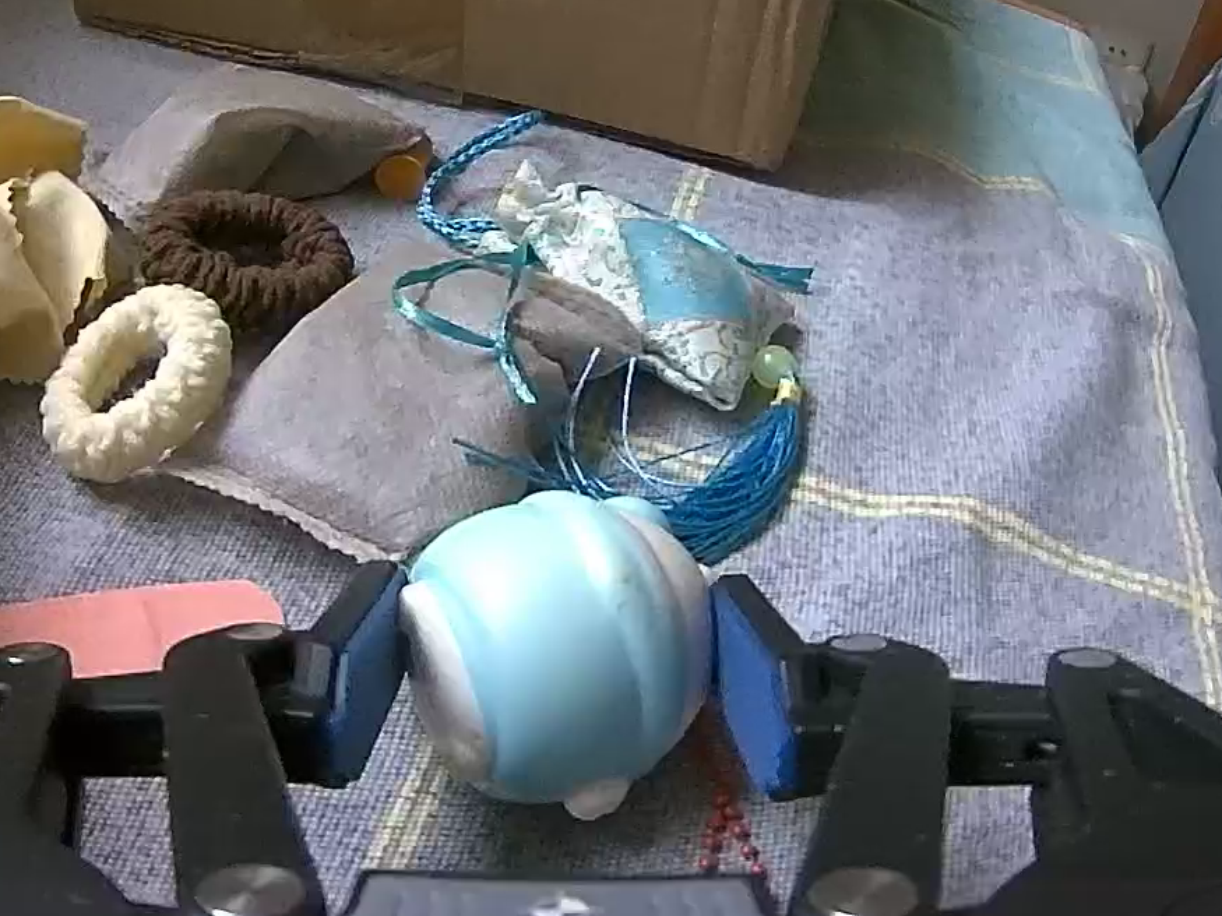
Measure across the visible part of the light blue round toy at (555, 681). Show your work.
Real size ≈ 4.1 cm
Edges: (555, 490), (555, 803)
Size in the image = 803 - 490 = 313 px
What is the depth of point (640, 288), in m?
0.23
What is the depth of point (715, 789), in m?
0.16
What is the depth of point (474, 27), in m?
0.29
